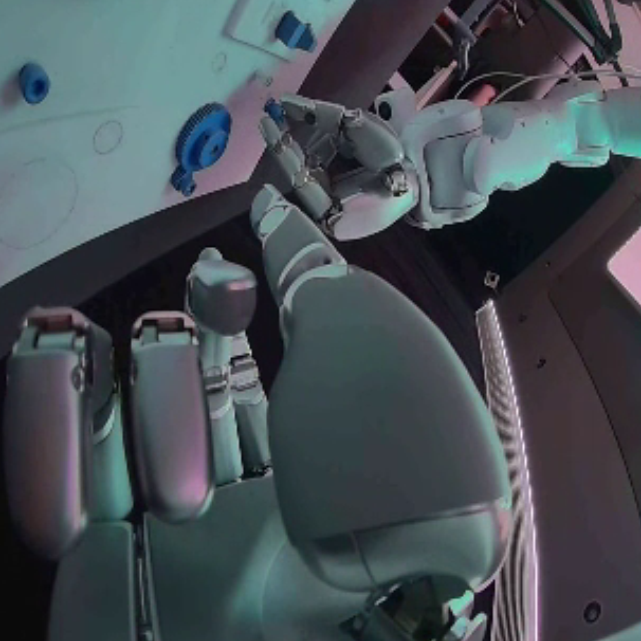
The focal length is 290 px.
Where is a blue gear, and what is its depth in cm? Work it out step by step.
Location: (202, 138)
Endpoints: (172, 181), (225, 109)
Size in pixels = √((225 − 172)² + (181 − 109)²) = 89 px
True size ≈ 7.5 cm
Distance from the camera = focal length × true size ÷ size in pixels = 290 × 7.5 ÷ 89 = 24.4 cm
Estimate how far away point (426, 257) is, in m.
2.151
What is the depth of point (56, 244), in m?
0.185
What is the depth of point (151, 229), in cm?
30.4
